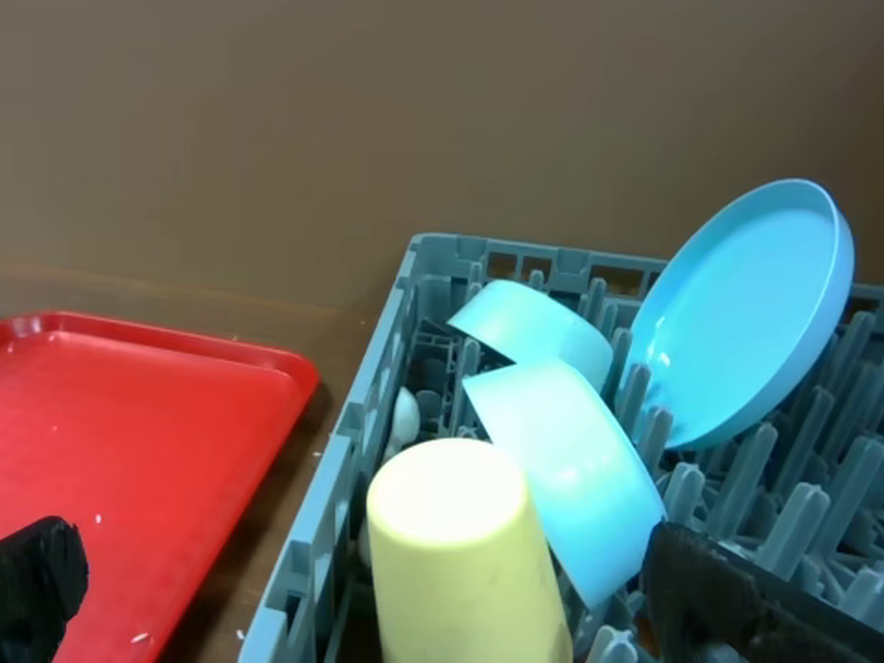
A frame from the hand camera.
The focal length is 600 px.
For the next grasp on the blue plate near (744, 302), shift left or shift right? Right
Tell me how far into the scene the blue plate sits, measured from the camera. Answer in centimetres. 38.1 cm
